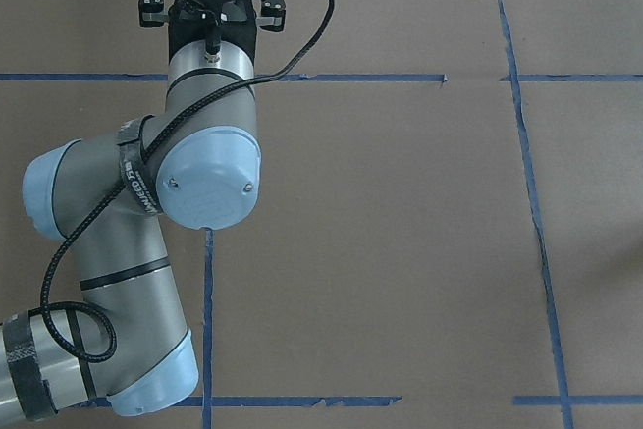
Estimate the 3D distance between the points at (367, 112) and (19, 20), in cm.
48.2
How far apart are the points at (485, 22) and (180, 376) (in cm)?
65.9
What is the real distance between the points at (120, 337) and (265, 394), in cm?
29.6
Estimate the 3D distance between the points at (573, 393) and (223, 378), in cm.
39.0
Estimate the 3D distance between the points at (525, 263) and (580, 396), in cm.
15.4
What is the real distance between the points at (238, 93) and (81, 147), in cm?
13.2
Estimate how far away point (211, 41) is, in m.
0.556
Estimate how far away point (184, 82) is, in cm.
54.8
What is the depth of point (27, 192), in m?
0.552
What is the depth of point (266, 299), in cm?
79.7
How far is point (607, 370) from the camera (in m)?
0.772
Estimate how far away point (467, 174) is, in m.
0.854
